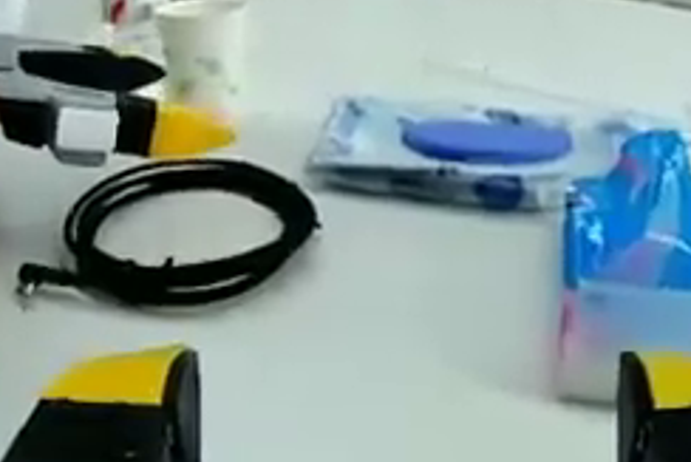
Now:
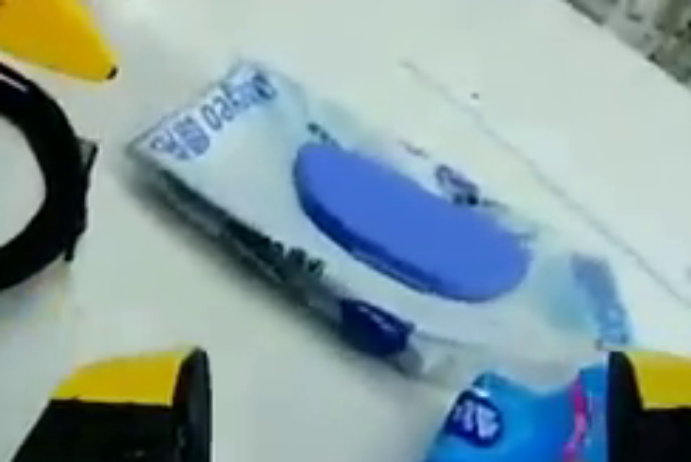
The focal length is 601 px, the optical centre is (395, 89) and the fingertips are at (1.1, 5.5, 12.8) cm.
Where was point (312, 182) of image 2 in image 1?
[420, 140]
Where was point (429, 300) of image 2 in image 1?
[524, 165]
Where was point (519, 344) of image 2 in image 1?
[586, 165]
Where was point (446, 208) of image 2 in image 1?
[503, 128]
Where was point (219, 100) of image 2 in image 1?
[340, 123]
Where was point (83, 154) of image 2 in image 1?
[289, 181]
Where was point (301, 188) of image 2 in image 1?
[415, 146]
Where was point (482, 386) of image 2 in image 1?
[574, 183]
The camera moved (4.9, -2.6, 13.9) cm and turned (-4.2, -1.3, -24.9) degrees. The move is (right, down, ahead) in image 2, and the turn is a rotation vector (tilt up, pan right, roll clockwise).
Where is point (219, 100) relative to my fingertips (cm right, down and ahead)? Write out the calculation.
Match in image 1: (340, 123)
Lens distortion: small
Without the rotation = (340, 123) rotated by (4.2, 1.3, 24.9) degrees = (354, 57)
Parallax in x = 354 - 219 = 135 px
Pixels from centre = 354 - 395 = -41 px
Depth = (focal length * move right - pixels from centre * move ahead) / parallax = (601 * 4.9 - (-41) * 13.9) / 135 = (2944.9 - (-569.9)) / 135 = 3514.8 / 135 = 26.0 cm
Right of the camera ≈ -7.9 cm
Down from the camera ≈ 0.5 cm
Offset = (right, down, depth) - fingertips = (-7.9, 0.5, 26.0) - (1.1, 5.5, 12.8) = (-9.0, -5.0, 13.2) cm
Between the fingers? no
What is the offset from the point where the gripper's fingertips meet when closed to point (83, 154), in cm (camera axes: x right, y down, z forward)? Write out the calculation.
Match in image 1: (289, 181)
Lens distortion: too large to triangulate
Depth by eye ≈ 20.3 cm
Right of the camera ≈ -11.7 cm
Down from the camera ≈ 2.4 cm
Offset = (right, down, depth) - fingertips = (-11.7, 2.4, 20.3) - (1.1, 5.5, 12.8) = (-12.8, -3.1, 7.5) cm
Between the fingers? no
